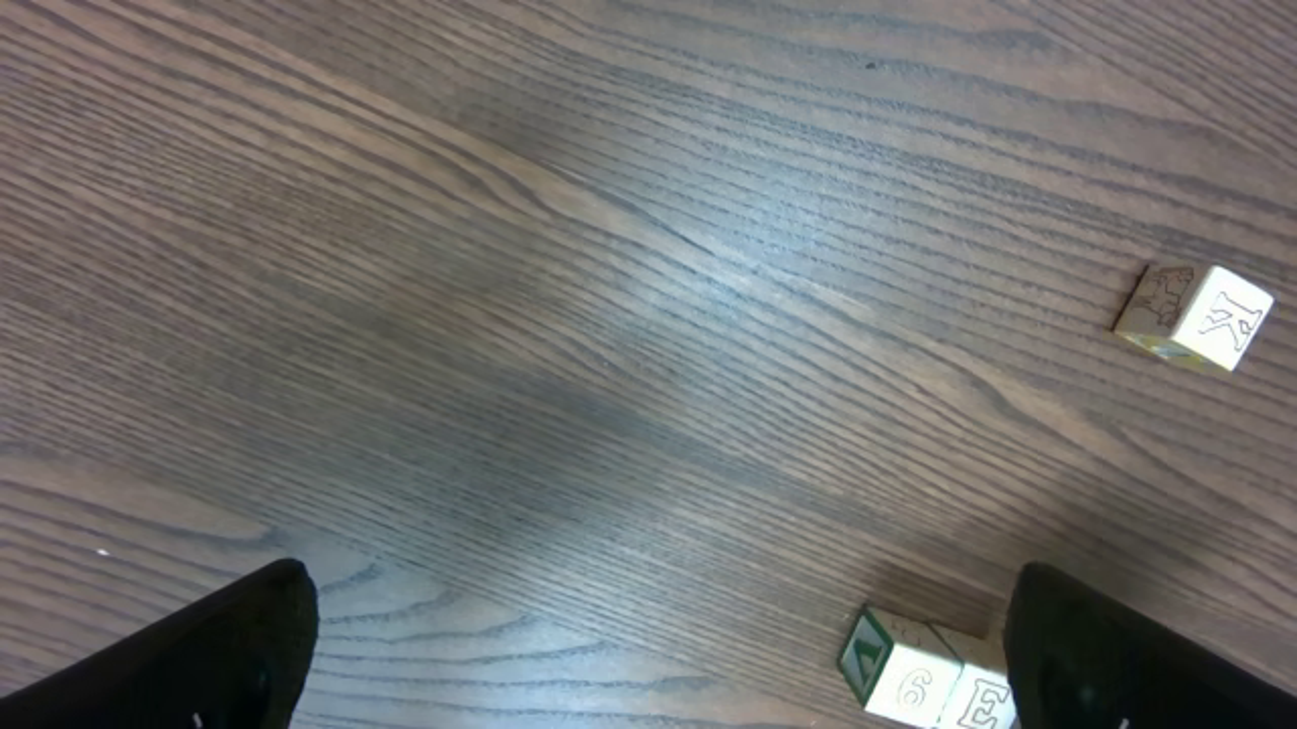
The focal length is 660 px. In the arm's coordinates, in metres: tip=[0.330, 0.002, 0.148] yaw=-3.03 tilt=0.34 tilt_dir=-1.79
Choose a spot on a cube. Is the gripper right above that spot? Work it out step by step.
Cube: at (979, 685)
Going straight down, the gripper lands at: (600, 398)
Offset right in the picture ≈ 0.145 m
Offset up in the picture ≈ -0.110 m
Picture right, in the arm's axes = (cos(yaw), sin(yaw)) = (cos(-3.03), sin(-3.03)) = (-0.994, -0.111)
Picture up, in the arm's axes = (-sin(yaw), cos(yaw)) = (0.111, -0.994)
Move = offset right × picture right + offset up × picture up = 0.145 × (-0.994, -0.111) + (-0.110) × (0.111, -0.994) = (-0.156, 0.093) m
Goal = tip + move = (0.330, 0.002) + (-0.156, 0.093) = (0.174, 0.095) m
Length of the move = √((-0.156)² + 0.093²) = 0.182 m
Lined up (within 0.02 m)? 0.182 ≥ 0.02, so no
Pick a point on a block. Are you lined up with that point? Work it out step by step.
Block: at (1196, 310)
Going straight down, the gripper lands at: (600, 398)
Offset right in the picture ≈ 0.214 m
Offset up in the picture ≈ 0.035 m
Picture right, in the arm's axes = (cos(yaw), sin(yaw)) = (cos(-3.03), sin(-3.03)) = (-0.994, -0.111)
Picture up, in the arm's axes = (-sin(yaw), cos(yaw)) = (0.111, -0.994)
Move = offset right × picture right + offset up × picture up = 0.214 × (-0.994, -0.111) + 0.035 × (0.111, -0.994) = (-0.209, -0.059) m
Goal = tip + move = (0.330, 0.002) + (-0.209, -0.059) = (0.121, -0.057) m
Length of the move = √((-0.209)² + (-0.059)²) = 0.217 m
Lined up (within 0.02 m)? 0.217 ≥ 0.02, so no
